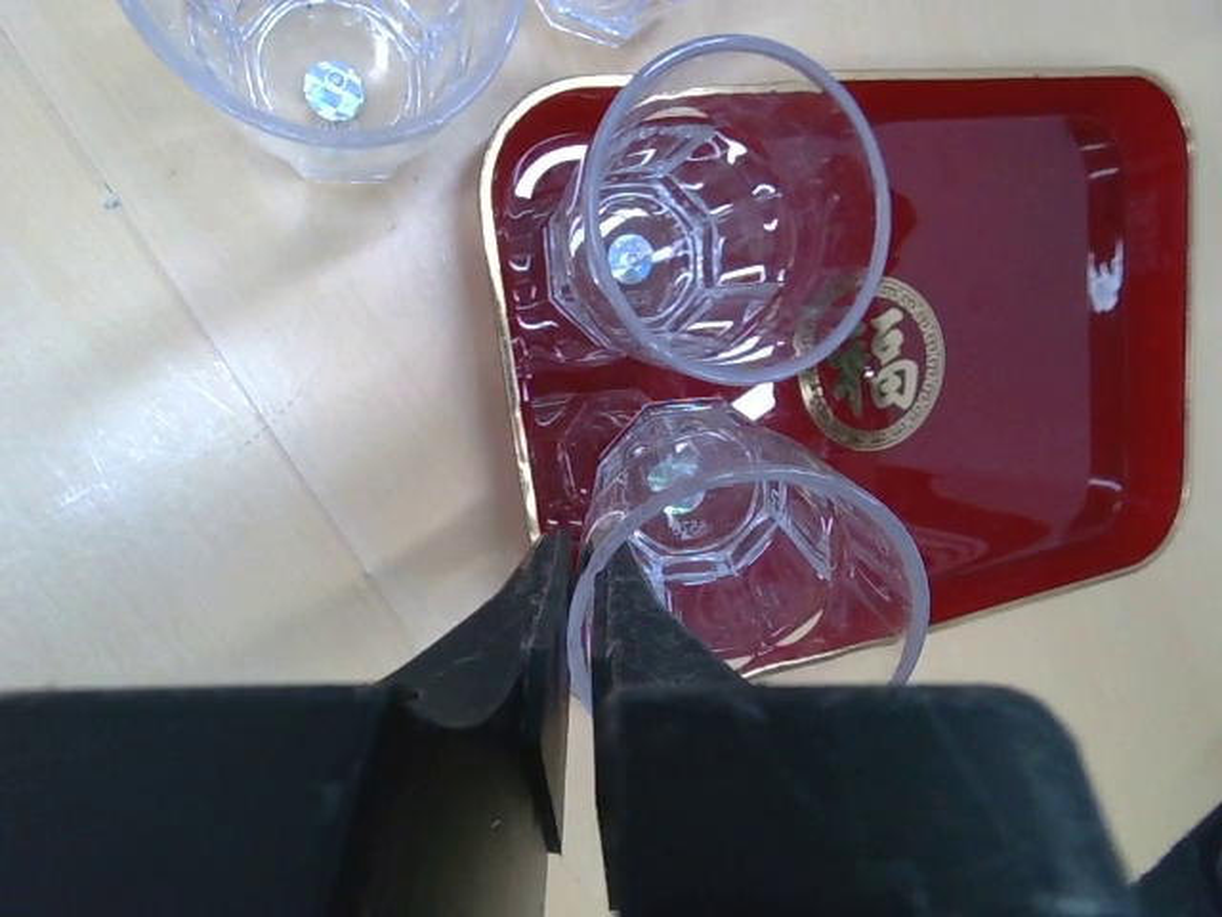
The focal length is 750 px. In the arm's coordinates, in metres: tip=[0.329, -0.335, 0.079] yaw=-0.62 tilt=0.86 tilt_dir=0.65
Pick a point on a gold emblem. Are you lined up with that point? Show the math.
Gold emblem: pixel (875, 390)
Spot straight below the gripper: (535, 518)
Error right in the picture ≈ 0.114 m
Error up in the picture ≈ 0.033 m
Picture right, in the arm's axes = (cos(yaw), sin(yaw)) = (cos(-0.62), sin(-0.62)) = (0.814, -0.581)
Picture up, in the arm's axes = (-sin(yaw), cos(yaw)) = (0.581, 0.814)
Move = error right * picture right + error up * picture up = 0.114 * (0.814, -0.581) + 0.033 * (0.581, 0.814) = (0.112, -0.039) m
Goal = tip + move = (0.329, -0.335) + (0.112, -0.039) = (0.441, -0.374) m
Distance to move = sqrt(0.112^2 + (-0.039)^2) = 0.119 m
Lined up (within 0.02 m)? 0.119 >= 0.02, so no
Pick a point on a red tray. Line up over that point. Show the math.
Red tray: pixel (1024, 453)
Spot straight below the gripper: (535, 518)
Error right in the picture ≈ 0.178 m
Error up in the picture ≈ 0.011 m
Picture right, in the arm's axes = (cos(yaw), sin(yaw)) = (cos(-0.62), sin(-0.62)) = (0.814, -0.581)
Picture up, in the arm's axes = (-sin(yaw), cos(yaw)) = (0.581, 0.814)
Move = error right * picture right + error up * picture up = 0.178 * (0.814, -0.581) + 0.011 * (0.581, 0.814) = (0.151, -0.094) m
Goal = tip + move = (0.329, -0.335) + (0.151, -0.094) = (0.480, -0.429) m
Distance to move = sqrt(0.151^2 + (-0.094)^2) = 0.178 m
Lined up before the move (within 0.02 m)? 0.178 >= 0.02, so no
